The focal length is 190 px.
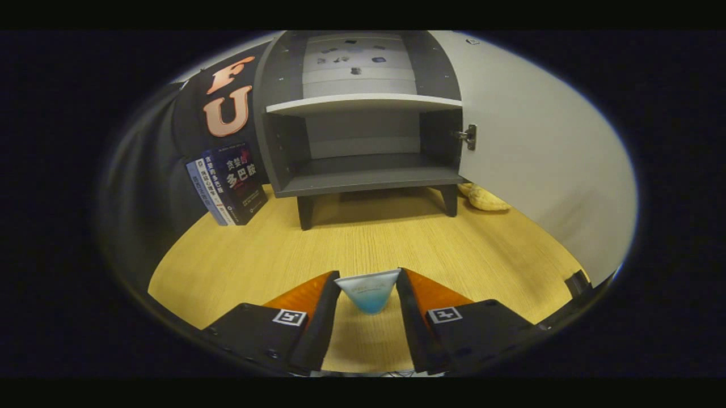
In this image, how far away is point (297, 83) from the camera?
37.3 centimetres

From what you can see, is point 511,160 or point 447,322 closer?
point 447,322

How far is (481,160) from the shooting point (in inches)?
12.15

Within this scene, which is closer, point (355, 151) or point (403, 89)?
point (403, 89)

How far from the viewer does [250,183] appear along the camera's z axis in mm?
477

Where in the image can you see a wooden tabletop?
(363, 243)

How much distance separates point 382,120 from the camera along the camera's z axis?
572 millimetres

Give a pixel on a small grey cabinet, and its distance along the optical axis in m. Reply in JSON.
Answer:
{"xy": [363, 130], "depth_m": 0.593}

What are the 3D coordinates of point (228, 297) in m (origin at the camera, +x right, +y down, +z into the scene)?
(-0.247, 0.175, 0.224)

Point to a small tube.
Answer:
(367, 292)

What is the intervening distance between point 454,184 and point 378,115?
37.9 centimetres

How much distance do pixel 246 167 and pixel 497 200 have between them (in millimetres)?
680

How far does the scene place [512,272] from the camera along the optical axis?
0.23m

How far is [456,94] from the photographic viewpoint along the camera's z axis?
0.30 metres

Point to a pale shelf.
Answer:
[363,103]

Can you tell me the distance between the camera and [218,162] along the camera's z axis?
32.7 centimetres

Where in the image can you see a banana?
(485, 198)

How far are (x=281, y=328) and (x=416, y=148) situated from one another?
707mm

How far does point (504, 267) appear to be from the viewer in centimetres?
25.0

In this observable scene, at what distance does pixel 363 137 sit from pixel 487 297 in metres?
0.64

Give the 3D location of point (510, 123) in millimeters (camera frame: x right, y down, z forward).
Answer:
(229, -161, 196)

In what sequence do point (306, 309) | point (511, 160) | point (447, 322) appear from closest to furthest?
1. point (447, 322)
2. point (306, 309)
3. point (511, 160)
